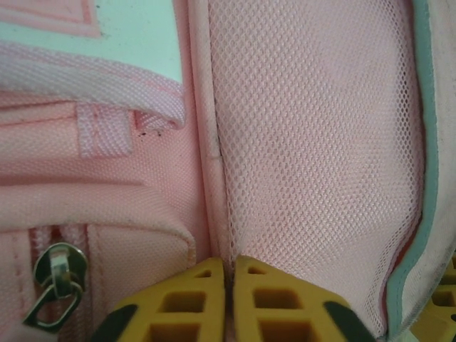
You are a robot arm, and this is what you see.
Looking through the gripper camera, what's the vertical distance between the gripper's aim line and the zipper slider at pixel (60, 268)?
up: 1 inch
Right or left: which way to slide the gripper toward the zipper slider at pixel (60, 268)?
left
